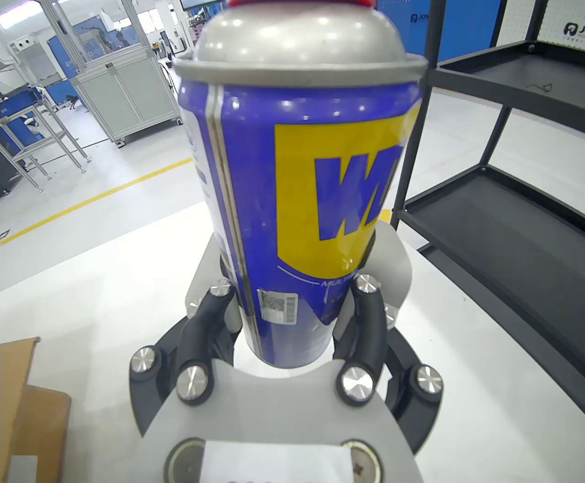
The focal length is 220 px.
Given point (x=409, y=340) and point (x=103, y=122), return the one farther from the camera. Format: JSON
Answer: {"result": "point (x=103, y=122)"}
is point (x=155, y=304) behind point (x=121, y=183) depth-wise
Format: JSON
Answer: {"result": false}
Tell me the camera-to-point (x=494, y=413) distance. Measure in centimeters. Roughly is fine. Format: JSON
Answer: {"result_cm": 17}
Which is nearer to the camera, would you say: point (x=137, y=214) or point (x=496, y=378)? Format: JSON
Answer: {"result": "point (x=496, y=378)"}
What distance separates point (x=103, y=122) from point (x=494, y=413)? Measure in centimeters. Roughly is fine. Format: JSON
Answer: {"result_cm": 362}
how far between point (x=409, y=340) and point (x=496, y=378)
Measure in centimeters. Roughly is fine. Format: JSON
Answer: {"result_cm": 9}
